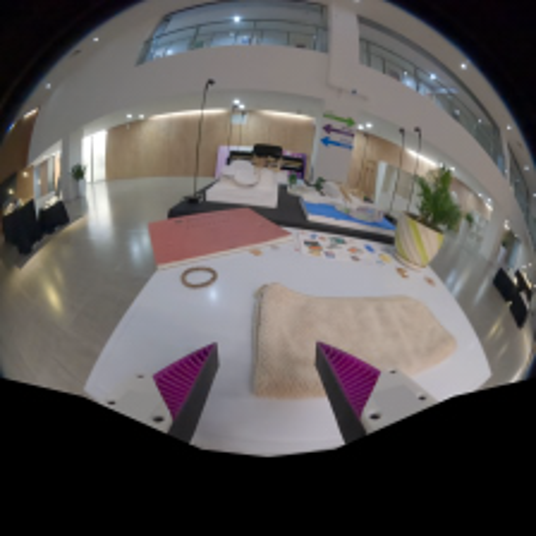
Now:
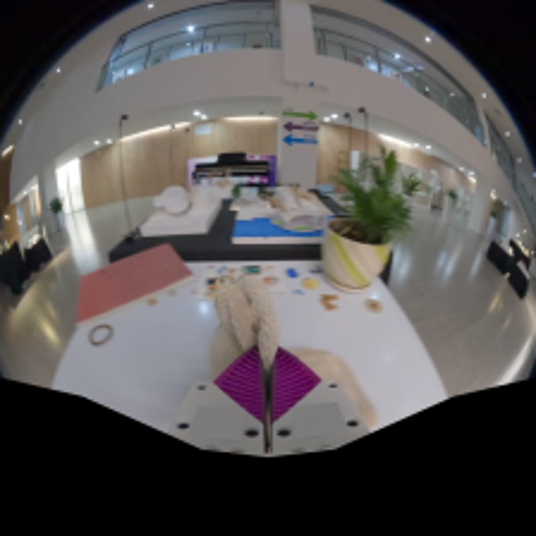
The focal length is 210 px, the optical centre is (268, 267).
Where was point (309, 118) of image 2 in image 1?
[348, 124]
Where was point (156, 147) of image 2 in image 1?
[189, 129]
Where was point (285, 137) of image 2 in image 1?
[323, 138]
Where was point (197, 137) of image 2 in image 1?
[231, 125]
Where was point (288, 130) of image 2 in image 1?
[326, 132]
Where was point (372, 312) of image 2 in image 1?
[430, 285]
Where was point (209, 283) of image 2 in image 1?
[306, 244]
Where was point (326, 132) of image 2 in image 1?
[358, 140]
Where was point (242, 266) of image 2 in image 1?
[330, 237]
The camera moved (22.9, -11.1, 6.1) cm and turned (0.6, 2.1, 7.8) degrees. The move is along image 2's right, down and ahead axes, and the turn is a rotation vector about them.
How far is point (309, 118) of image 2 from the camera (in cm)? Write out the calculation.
Same point in image 1: (348, 124)
Lens distortion: too large to triangulate
Depth ~ 274.4 cm
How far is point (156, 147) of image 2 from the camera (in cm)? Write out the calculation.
Same point in image 1: (189, 129)
Lens distortion: too large to triangulate
Depth ~ 442.6 cm
